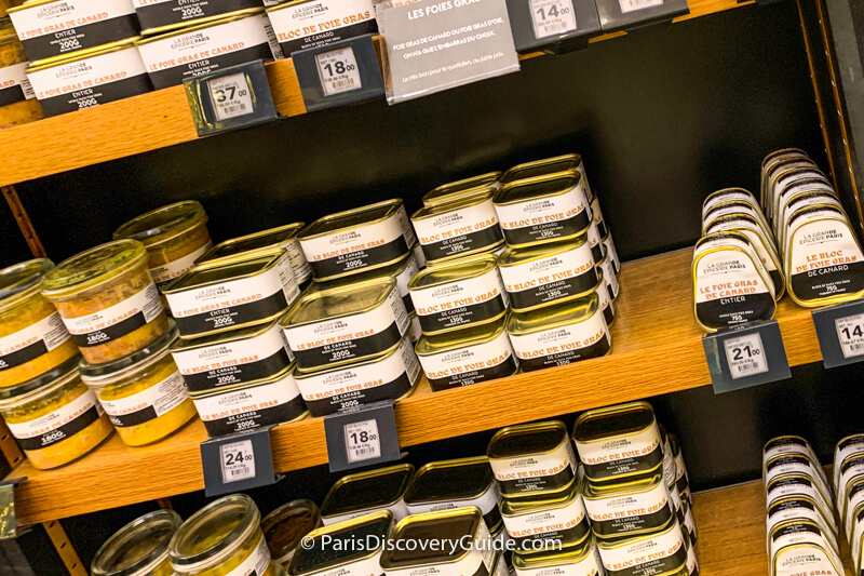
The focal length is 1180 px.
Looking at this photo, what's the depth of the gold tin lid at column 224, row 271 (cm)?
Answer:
90.9 cm.
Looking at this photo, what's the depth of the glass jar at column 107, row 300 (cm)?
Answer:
89.0 cm.
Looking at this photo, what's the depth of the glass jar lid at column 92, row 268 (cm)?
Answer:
90.3 cm.
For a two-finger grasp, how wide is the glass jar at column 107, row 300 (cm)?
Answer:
Probably around 8.5 cm.
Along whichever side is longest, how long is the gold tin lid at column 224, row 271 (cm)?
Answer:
around 9.8 cm
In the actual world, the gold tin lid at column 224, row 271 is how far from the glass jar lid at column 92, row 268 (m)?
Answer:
roughly 0.100 m
